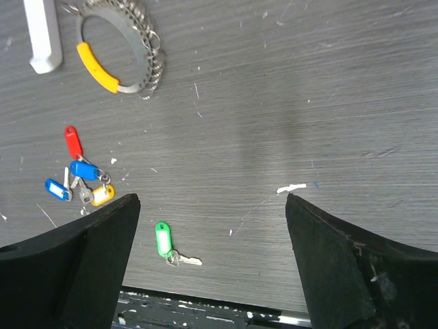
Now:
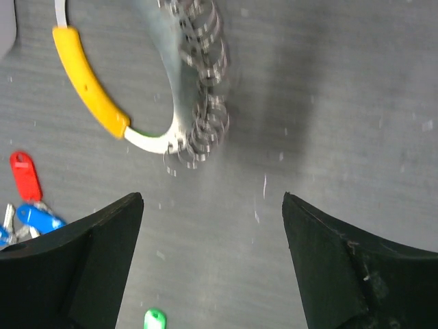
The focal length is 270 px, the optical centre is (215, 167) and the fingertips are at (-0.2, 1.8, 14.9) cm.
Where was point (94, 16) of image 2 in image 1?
[94, 33]
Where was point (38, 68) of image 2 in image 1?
[74, 71]
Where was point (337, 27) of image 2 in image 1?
out of view
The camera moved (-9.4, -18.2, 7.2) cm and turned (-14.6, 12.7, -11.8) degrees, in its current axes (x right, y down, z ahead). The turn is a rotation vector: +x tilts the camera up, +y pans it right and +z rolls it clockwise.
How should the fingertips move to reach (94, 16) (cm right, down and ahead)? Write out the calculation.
Same point in image 1: (94, 33)
Lens distortion: small
Without the rotation = (94, 33) rotated by (14.6, -12.7, 11.8) degrees = (27, -138)
Parallax in y = -138 - 16 = -154 px
Pixels from centre = -138 - 167 = -305 px
Depth = (focal length * move down - pixels from centre * move ahead) / parallax = (270 * (-18.2) - (-305) * 7.2) / (-154) = (-4914 - (-2196)) / (-154) = -2718 / (-154) = 17.6 cm
Right of the camera ≈ -8.0 cm
Down from the camera ≈ -10.0 cm
Offset = (right, down, depth) - fingertips = (-8.0, -10.0, 17.6) - (-0.2, 1.8, 14.9) = (-7.8, -11.8, 2.7) cm
Between the fingers? no
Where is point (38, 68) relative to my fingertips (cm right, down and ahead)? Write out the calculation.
Same point in image 1: (74, 71)
Lens distortion: small
Without the rotation = (74, 71) rotated by (14.6, -12.7, 11.8) degrees = (-7, -89)
Parallax in y = -89 - 68 = -157 px
Pixels from centre = -89 - 167 = -256 px
Depth = (focal length * move down - pixels from centre * move ahead) / parallax = (270 * (-18.2) - (-256) * 7.2) / (-157) = (-4914 - (-1843.2)) / (-157) = -3070.8 / (-157) = 19.6 cm
Right of the camera ≈ -13.0 cm
Down from the camera ≈ -7.3 cm
Offset = (right, down, depth) - fingertips = (-13.0, -7.3, 19.6) - (-0.2, 1.8, 14.9) = (-12.8, -9.1, 4.7) cm
Between the fingers? no
